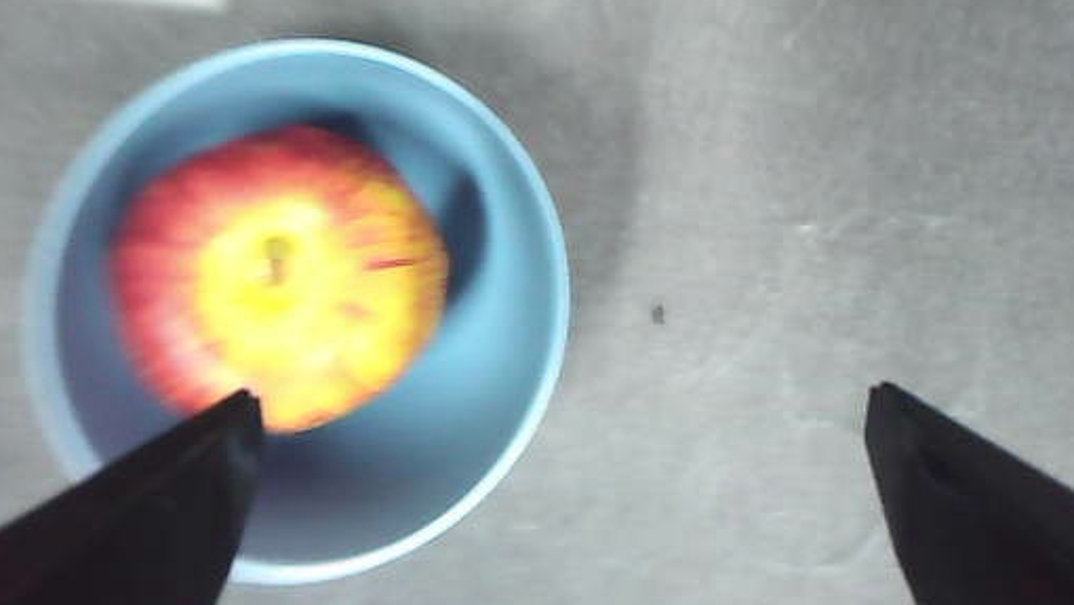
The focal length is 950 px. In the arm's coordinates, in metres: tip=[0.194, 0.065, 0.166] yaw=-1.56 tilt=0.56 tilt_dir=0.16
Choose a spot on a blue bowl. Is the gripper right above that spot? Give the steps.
Blue bowl: at (487, 447)
Going straight down, the gripper lands at: (609, 387)
Gap right in the picture ≈ -0.025 m
Gap up in the picture ≈ -0.013 m
Picture right, in the arm's axes = (cos(yaw), sin(yaw)) = (cos(-1.56), sin(-1.56)) = (0.011, -1.000)
Picture up, in the arm's axes = (-sin(yaw), cos(yaw)) = (1.000, 0.011)
Move = gap right * picture right + gap up * picture up = -0.025 * (0.011, -1.000) + (-0.013) * (1.000, 0.011) = (-0.013, 0.025) m
New position = tip + move = (0.194, 0.065) + (-0.013, 0.025) = (0.181, 0.090) m
Distance to move = sqrt((-0.013)^2 + 0.025^2) = 0.028 m
Lined up (within 0.02 m)? 0.028 >= 0.02, so no
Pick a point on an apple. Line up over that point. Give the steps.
Apple: at (285, 275)
Going straight down, the gripper lands at: (609, 387)
Gap right in the picture ≈ -0.069 m
Gap up in the picture ≈ 0.025 m
Picture right, in the arm's axes = (cos(yaw), sin(yaw)) = (cos(-1.56), sin(-1.56)) = (0.011, -1.000)
Picture up, in the arm's axes = (-sin(yaw), cos(yaw)) = (1.000, 0.011)
Move = gap right * picture right + gap up * picture up = -0.069 * (0.011, -1.000) + 0.025 * (1.000, 0.011) = (0.024, 0.069) m
New position = tip + move = (0.194, 0.065) + (0.024, 0.069) = (0.218, 0.134) m
Distance to move = sqrt(0.024^2 + 0.069^2) = 0.073 m
Lined up already (within 0.02 m)? 0.073 >= 0.02, so no
